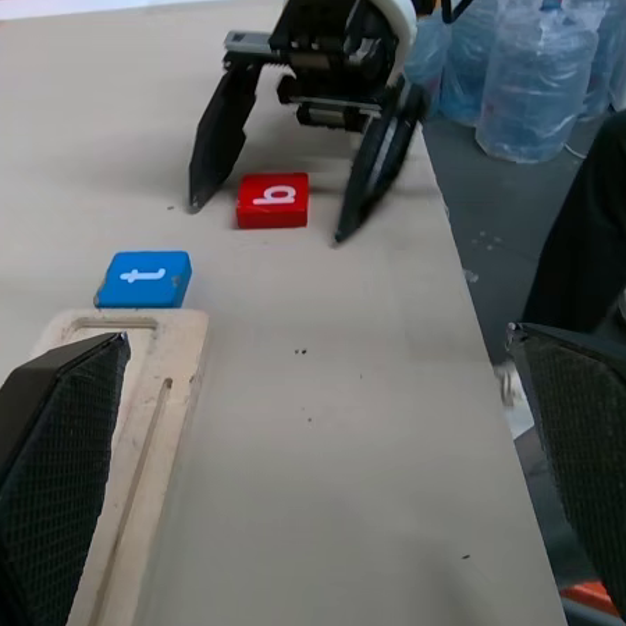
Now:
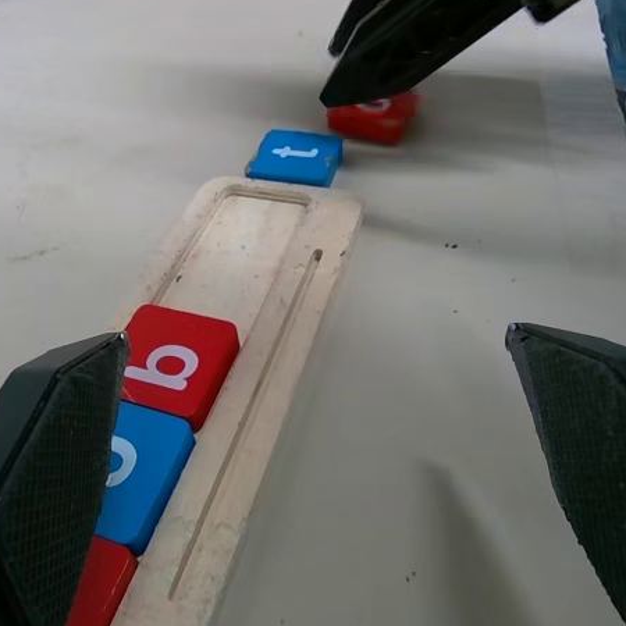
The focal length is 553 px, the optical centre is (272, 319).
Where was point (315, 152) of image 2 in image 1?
[162, 272]
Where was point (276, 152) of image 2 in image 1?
[123, 277]
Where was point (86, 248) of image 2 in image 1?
out of view
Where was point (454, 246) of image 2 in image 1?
[303, 352]
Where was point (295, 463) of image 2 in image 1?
out of view
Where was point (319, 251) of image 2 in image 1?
[169, 379]
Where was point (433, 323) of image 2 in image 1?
[284, 440]
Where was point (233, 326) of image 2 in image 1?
hidden
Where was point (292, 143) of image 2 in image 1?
[139, 266]
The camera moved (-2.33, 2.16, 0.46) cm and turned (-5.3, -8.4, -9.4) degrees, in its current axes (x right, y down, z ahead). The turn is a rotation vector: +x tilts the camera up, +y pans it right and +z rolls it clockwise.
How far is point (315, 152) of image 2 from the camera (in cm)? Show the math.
In image 1: (162, 272)
Lens distortion: small
Corrected for the turn = (162, 272) rotated by (5.3, 8.4, 9.4) degrees = (257, 211)
Parallax in y = 211 - 152 = 59 px
Pixels from centre = 211 - 319 = -108 px
Depth = (focal length * move down - pixels from centre * move ahead) / parallax = (553 * 2.16 - (-108) * 0.46) / 59 = (1194.48 - (-49.68)) / 59 = 1244.16 / 59 = 21.1 cm
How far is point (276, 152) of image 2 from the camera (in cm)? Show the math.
In image 1: (123, 277)
Lens distortion: small
Corrected for the turn = (123, 277) rotated by (5.3, 8.4, 9.4) degrees = (218, 210)
Parallax in x = 218 - 276 = -58 px
Pixels from centre = 218 - 272 = -54 px
Depth = (focal length * move right - pixels from centre * move ahead) / parallax = (553 * (-2.33) - (-54) * 0.46) / (-58) = (-1288.49 - (-24.84)) / (-58) = -1263.65 / (-58) = 21.8 cm
